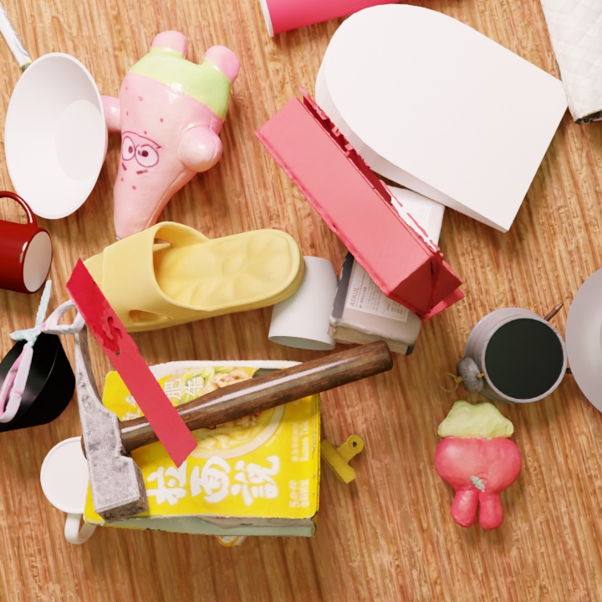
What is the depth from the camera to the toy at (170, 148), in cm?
82.8
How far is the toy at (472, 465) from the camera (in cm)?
80.6
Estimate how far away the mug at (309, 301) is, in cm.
82.3
